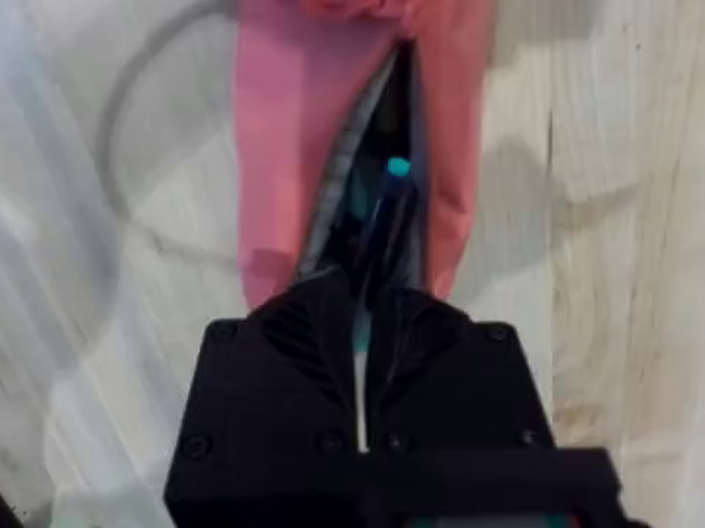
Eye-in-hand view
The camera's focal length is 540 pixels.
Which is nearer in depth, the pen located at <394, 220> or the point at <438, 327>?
The point at <438, 327> is closest.
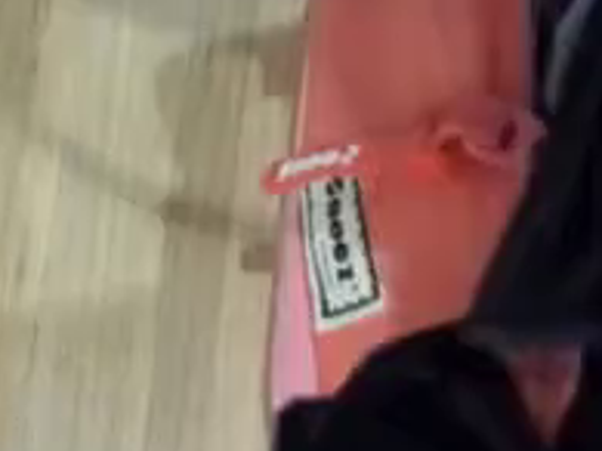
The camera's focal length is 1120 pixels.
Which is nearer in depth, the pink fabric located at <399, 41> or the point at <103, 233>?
The pink fabric located at <399, 41> is closest.
